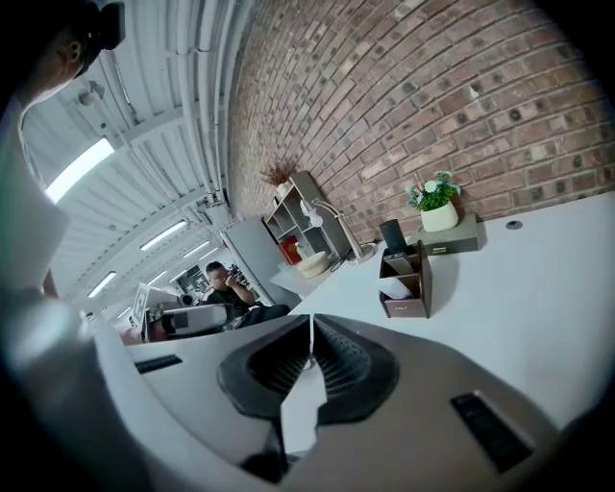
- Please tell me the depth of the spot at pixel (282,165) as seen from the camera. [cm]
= 104.0
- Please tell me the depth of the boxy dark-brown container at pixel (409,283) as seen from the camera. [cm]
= 29.3
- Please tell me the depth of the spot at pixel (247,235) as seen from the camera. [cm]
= 184.2
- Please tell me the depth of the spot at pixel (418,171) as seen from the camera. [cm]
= 44.3
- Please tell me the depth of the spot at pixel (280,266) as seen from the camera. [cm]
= 147.3
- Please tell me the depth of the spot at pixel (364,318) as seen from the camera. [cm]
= 36.6
